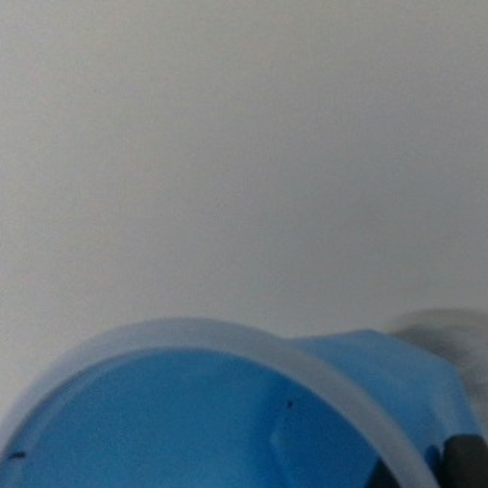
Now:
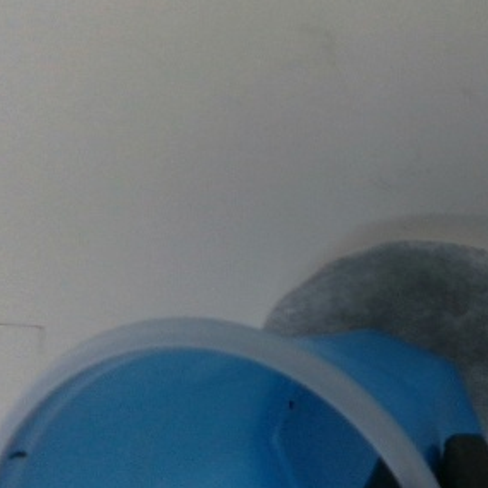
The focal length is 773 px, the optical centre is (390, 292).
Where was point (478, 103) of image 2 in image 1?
[465, 235]
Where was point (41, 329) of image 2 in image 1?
hidden
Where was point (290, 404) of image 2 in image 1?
moved
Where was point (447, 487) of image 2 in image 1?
on the gripper
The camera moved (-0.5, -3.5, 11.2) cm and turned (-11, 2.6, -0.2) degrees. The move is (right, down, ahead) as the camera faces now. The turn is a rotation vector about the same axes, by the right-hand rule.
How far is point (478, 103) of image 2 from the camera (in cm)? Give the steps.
Match in image 1: (465, 235)
Lens distortion: small
With the camera's turn undone = (465, 235) rotated by (11, -2.6, 0.2) degrees = (432, 82)
Disparity in x = 432 - 478 = -46 px
Pixels from centre = 432 - 390 = 42 px
Depth = (focal length * move right - pixels from centre * move ahead) / disparity = (773 * (-0.5) - 42 * 11.2) / (-46) = (-386.5 - 470.4) / (-46) = -856.9 / (-46) = 18.6 cm
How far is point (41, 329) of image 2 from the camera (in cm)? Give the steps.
Match in image 1: hidden, so can't triangulate
Depth by eye: about 20.8 cm
